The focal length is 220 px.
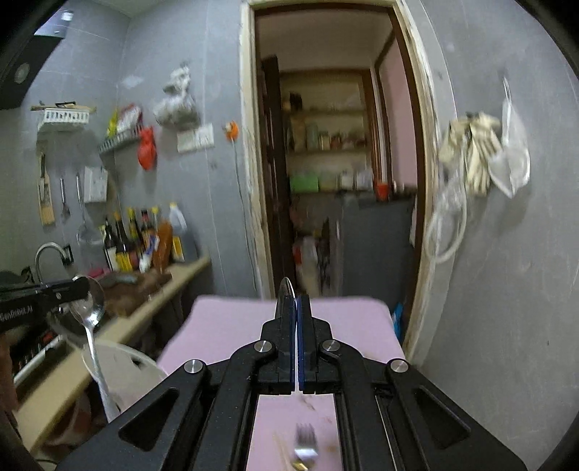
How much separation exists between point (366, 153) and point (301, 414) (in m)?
2.17

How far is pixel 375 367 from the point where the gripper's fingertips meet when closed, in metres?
0.07

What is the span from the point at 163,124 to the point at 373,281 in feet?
4.44

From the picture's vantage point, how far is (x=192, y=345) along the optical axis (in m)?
0.41

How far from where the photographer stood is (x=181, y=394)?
52 mm

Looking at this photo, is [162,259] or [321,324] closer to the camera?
[321,324]

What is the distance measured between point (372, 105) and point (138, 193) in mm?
1950

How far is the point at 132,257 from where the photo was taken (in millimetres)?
773

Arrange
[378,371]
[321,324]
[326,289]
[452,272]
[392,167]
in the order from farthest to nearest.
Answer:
1. [326,289]
2. [392,167]
3. [452,272]
4. [321,324]
5. [378,371]

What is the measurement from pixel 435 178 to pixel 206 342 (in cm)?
92.4

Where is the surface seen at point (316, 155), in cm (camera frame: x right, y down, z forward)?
(24.5, -85.3, 202.3)

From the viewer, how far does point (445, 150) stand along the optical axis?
1.973 feet

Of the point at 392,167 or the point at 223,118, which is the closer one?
the point at 223,118

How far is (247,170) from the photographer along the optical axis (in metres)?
0.80

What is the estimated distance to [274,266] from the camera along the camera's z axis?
1.00 m

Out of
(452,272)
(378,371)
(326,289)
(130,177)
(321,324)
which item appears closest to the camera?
(378,371)

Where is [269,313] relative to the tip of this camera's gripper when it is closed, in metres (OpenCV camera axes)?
(-0.053, 0.129, 0.383)

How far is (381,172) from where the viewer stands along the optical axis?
5.921ft

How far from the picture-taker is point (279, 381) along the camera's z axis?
0.07 meters

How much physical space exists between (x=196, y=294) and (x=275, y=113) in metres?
1.33

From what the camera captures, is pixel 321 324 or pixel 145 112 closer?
pixel 321 324

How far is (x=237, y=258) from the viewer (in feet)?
2.99

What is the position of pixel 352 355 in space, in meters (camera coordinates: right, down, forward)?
(0.023, 0.041, 0.073)

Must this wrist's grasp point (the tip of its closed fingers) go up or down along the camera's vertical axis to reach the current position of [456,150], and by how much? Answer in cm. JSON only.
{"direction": "up", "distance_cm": 35.4}

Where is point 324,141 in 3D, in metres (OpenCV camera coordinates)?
(0.310, -0.953, 1.902)

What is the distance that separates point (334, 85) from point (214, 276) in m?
2.04

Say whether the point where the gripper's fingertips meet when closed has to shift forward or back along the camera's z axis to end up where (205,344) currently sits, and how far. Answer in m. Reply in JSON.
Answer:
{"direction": "forward", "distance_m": 0.286}
